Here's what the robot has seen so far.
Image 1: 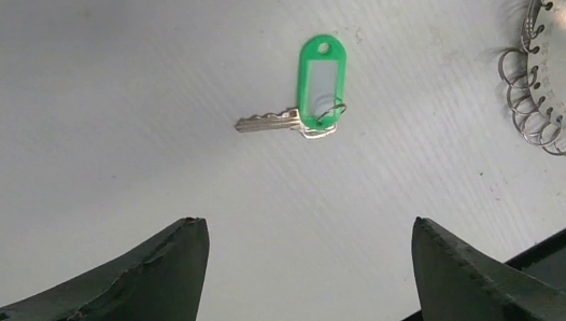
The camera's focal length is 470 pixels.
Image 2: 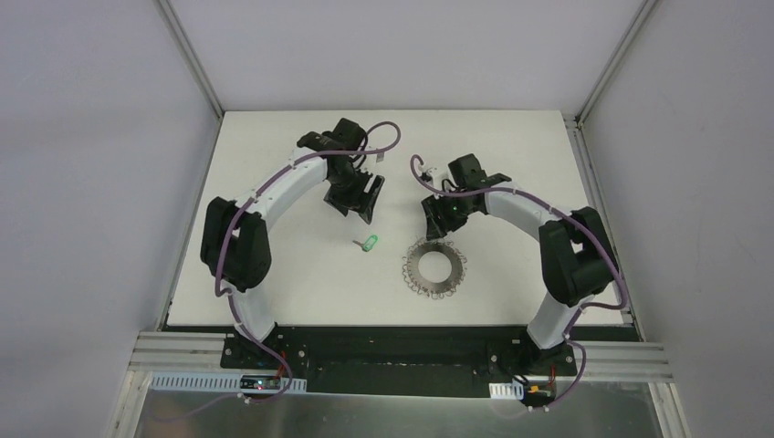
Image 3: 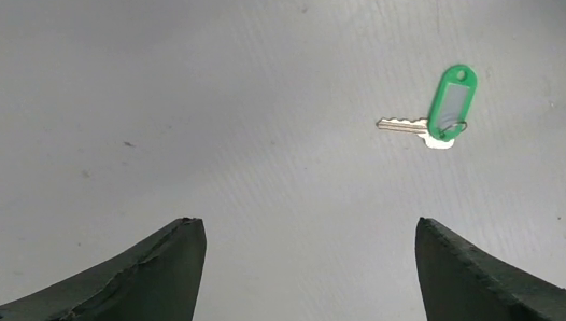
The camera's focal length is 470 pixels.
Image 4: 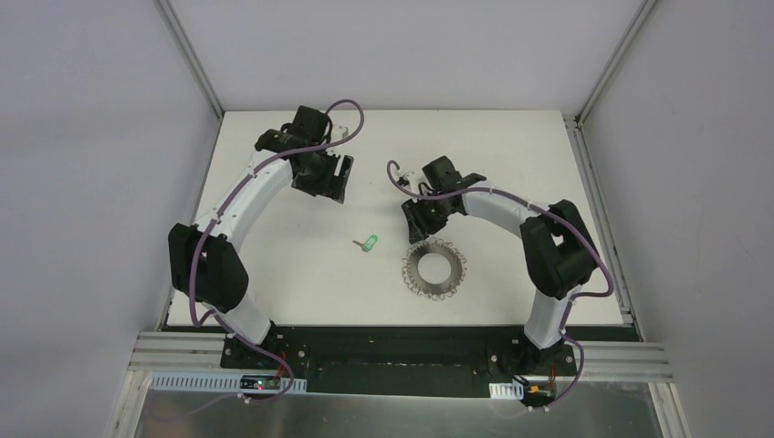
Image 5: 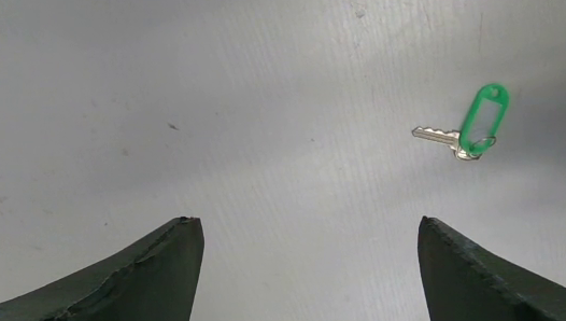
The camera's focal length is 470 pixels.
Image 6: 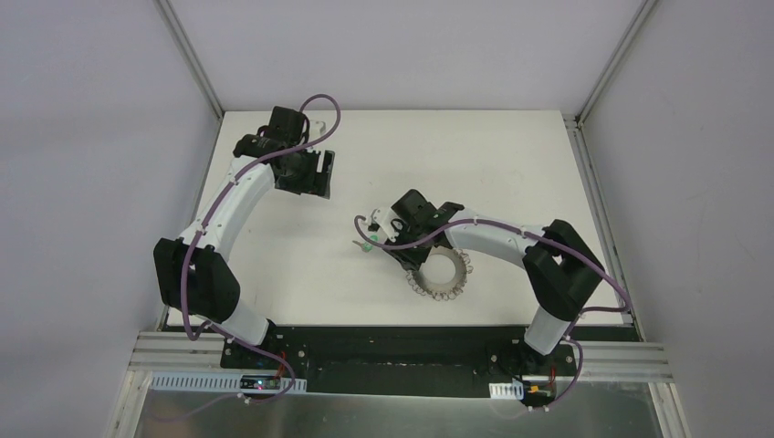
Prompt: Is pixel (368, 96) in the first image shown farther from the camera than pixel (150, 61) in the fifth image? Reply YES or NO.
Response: NO

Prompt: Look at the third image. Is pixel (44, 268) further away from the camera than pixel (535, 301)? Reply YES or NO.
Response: YES

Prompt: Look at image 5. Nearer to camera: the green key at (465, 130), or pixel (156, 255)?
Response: pixel (156, 255)

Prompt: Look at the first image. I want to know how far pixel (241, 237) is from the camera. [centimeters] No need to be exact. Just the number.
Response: 29

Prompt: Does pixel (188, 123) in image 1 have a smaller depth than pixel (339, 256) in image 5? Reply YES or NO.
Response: YES

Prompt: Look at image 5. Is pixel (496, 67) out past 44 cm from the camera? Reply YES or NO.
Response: NO

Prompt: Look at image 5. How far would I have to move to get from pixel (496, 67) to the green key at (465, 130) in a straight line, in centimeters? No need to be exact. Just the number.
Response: 5

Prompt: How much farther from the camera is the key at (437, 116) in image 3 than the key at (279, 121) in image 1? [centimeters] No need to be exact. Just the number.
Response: 5

